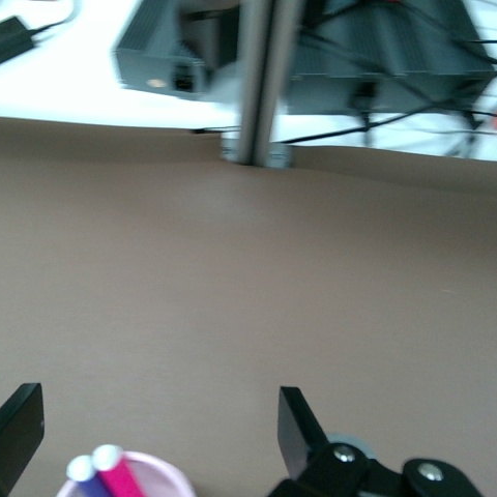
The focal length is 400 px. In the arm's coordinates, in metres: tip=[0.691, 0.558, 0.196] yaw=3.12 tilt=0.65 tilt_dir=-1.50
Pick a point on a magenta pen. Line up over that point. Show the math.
Magenta pen: pixel (110, 461)
Spot straight below the gripper: (195, 441)
Offset right in the picture: about -0.040 m
Offset up in the picture: about -0.021 m
Picture right, in the arm's axes = (cos(yaw), sin(yaw)) = (cos(3.12), sin(3.12)) = (-1.000, 0.022)
Picture up, in the arm's axes = (-sin(yaw), cos(yaw)) = (-0.022, -1.000)
Move = offset right * picture right + offset up * picture up = -0.040 * (-1.000, 0.022) + (-0.021) * (-0.022, -1.000) = (0.040, 0.020) m
Goal = tip + move = (0.691, 0.558) + (0.040, 0.020) = (0.731, 0.578) m
Length of the move = sqrt(0.040^2 + 0.020^2) = 0.045 m
Lined up before the move (within 0.02 m)? 0.045 >= 0.02, so no
